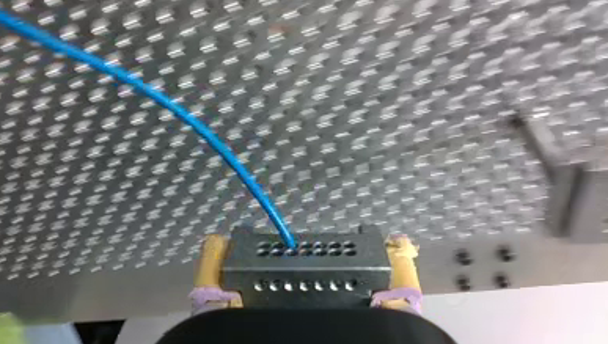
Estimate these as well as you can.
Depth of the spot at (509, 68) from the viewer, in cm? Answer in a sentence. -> Relative to the camera, the spot at (509, 68) sits at a depth of 27 centimeters.
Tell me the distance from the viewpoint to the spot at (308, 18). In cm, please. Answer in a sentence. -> Along the camera's viewing axis, the spot at (308, 18) is 26 centimeters out.
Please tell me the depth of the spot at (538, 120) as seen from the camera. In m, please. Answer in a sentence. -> The spot at (538, 120) is at a depth of 0.28 meters.
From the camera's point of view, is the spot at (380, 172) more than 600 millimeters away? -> No
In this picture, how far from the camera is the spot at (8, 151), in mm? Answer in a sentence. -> The camera is separated from the spot at (8, 151) by 331 millimeters.
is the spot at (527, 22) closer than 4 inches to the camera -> No
